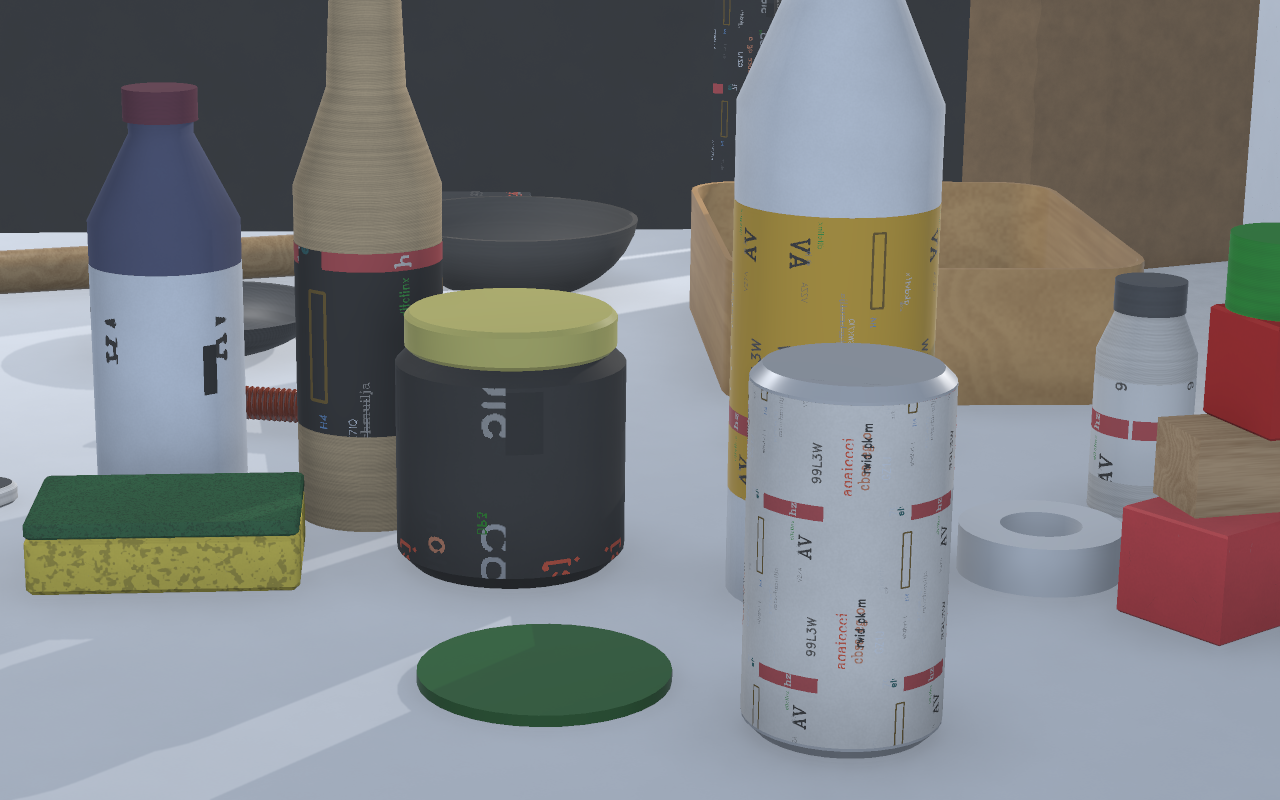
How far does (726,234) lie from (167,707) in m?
0.678

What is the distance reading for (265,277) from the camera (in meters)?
1.473

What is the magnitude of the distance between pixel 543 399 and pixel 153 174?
19.1cm

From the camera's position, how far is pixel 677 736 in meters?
0.801

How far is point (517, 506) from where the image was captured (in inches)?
36.39

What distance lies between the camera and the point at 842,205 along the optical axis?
0.871 meters

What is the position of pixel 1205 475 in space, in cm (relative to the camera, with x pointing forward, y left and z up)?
(89.4, -20.5, -2.7)

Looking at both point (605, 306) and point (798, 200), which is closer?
point (798, 200)

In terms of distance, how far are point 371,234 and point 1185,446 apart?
12.74 inches

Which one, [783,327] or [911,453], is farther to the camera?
[783,327]

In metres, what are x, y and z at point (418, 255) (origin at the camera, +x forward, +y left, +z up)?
(0.985, 0.088, 0.058)

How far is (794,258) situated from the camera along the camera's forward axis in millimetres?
880

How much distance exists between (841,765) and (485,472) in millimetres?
206

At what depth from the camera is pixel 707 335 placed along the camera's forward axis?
1.308 m

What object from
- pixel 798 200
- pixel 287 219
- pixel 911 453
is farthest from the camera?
pixel 287 219

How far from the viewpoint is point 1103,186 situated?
5.682 metres

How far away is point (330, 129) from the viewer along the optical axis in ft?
3.199
